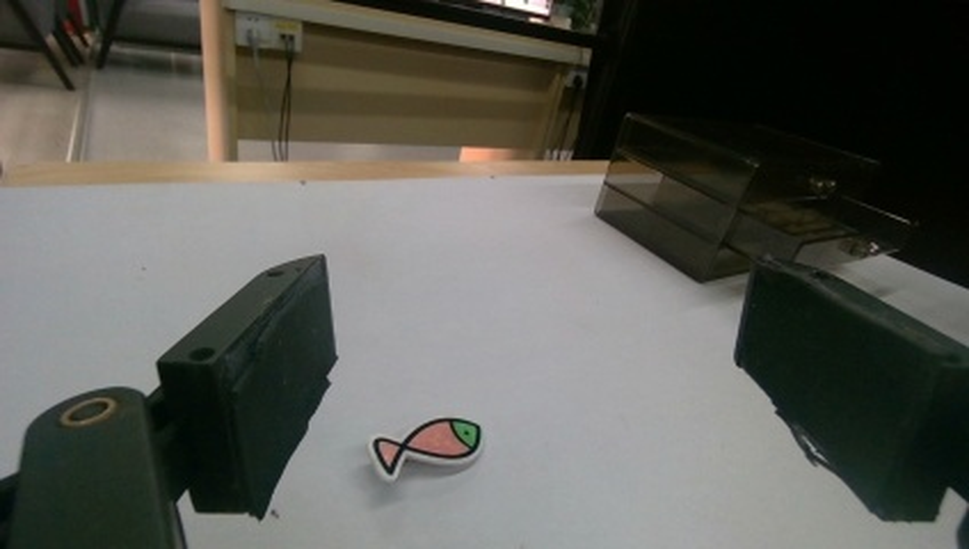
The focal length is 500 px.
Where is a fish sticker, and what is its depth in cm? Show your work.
Location: (442, 442)
Edges: (421, 425), (431, 463)
Span in pixels = sqrt((431 - 421)^2 + (463 - 425)^2) = 39 px
Real span ≈ 1.6 cm
Distance = focal length * real span / span in pixels = 500 * 1.6 / 39 = 20.5 cm
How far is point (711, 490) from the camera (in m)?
0.222
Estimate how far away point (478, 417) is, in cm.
23.3
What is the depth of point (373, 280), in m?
0.317
